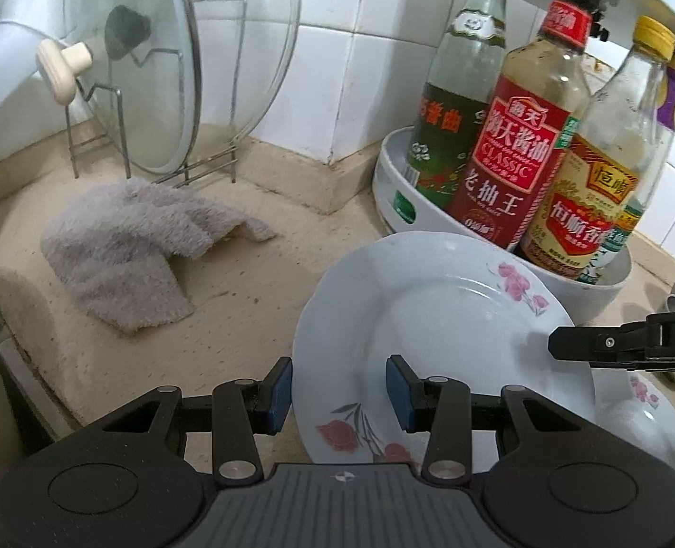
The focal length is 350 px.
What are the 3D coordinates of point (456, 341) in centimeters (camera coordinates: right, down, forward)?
(6.2, 3.5, 17.5)

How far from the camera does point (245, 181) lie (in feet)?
1.179

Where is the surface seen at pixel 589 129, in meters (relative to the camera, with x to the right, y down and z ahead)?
(0.166, -0.097, 0.177)

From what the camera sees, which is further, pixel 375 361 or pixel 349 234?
pixel 349 234

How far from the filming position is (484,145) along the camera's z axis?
0.700 ft

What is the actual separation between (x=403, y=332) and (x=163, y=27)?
0.237 metres

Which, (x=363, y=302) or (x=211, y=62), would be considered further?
(x=211, y=62)

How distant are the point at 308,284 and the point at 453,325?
0.117 metres

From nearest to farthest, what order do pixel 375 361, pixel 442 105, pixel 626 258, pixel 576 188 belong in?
pixel 375 361
pixel 576 188
pixel 442 105
pixel 626 258

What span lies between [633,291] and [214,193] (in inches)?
20.76

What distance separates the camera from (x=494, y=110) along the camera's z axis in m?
0.198

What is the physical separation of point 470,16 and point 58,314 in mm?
369

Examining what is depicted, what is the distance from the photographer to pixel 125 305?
0.659 feet

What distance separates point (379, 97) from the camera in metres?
0.336

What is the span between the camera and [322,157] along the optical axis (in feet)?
1.061

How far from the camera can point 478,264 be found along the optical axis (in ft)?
0.646

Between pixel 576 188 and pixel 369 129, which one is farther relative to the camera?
pixel 369 129

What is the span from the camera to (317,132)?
1.023ft

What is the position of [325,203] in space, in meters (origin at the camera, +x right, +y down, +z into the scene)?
(-0.011, -0.066, 0.328)

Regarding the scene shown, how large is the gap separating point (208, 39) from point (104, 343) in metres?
0.248

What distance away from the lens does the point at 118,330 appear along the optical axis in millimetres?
197

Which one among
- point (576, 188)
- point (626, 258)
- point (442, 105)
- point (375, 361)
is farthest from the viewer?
point (626, 258)

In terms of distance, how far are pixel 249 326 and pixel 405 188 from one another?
16.2cm
